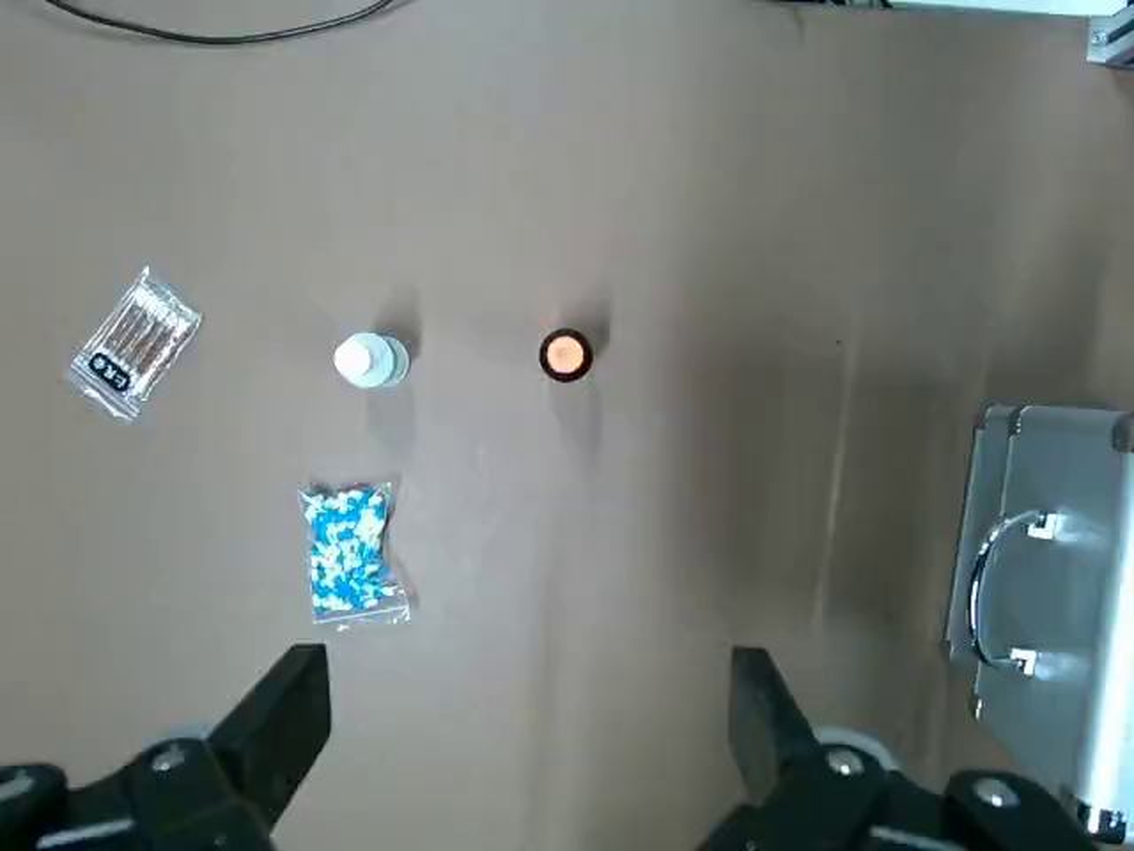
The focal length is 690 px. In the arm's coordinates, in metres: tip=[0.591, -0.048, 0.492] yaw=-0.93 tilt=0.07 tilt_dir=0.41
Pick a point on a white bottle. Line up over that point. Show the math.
White bottle: pixel (367, 359)
Spot straight below the gripper: (562, 457)
Offset right in the image ≈ -0.154 m
Offset up in the image ≈ 0.088 m
Image right, in the arm's axes = (cos(yaw), sin(yaw)) = (cos(-0.93), sin(-0.93)) = (0.598, -0.802)
Image up, in the arm's axes = (-sin(yaw), cos(yaw)) = (0.802, 0.598)
Move = offset right × image right + offset up × image up = -0.154 × (0.598, -0.802) + 0.088 × (0.802, 0.598) = (-0.022, 0.176) m
Target = tip + move = (0.591, -0.048) + (-0.022, 0.176) = (0.569, 0.128) m
Distance to move = √((-0.022)² + 0.176²) = 0.177 m
Lined up before the move (within 0.02 m)? 0.177 ≥ 0.02, so no
